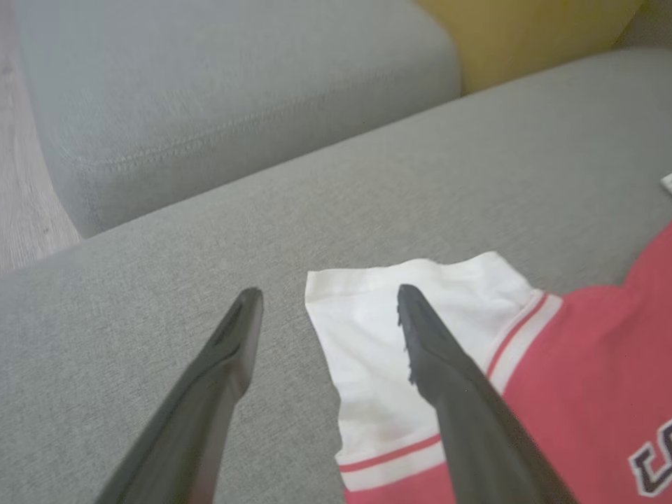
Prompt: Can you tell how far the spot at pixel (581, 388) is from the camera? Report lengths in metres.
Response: approximately 0.193 metres

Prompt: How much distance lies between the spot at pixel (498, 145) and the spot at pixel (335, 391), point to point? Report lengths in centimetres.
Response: approximately 26.2 centimetres

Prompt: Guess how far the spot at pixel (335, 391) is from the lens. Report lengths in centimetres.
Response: approximately 19.3 centimetres

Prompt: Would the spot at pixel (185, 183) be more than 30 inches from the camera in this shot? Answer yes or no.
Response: no

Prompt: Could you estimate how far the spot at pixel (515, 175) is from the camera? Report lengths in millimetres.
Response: approximately 294 millimetres

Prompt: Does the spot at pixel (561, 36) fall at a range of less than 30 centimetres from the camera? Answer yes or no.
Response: no

